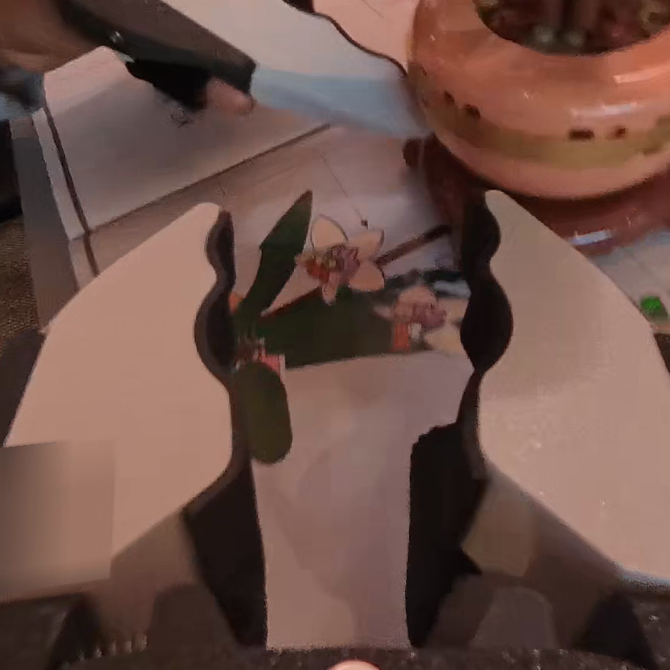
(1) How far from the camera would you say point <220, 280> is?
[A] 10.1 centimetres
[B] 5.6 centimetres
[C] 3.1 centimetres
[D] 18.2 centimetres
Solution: [A]
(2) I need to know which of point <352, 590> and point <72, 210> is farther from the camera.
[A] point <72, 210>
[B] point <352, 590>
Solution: [A]
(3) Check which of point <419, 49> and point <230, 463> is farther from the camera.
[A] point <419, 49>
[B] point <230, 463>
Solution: [A]
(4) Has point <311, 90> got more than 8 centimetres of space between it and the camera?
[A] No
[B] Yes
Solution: [B]
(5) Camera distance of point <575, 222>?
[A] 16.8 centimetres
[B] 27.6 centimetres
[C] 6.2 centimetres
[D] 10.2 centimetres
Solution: [A]
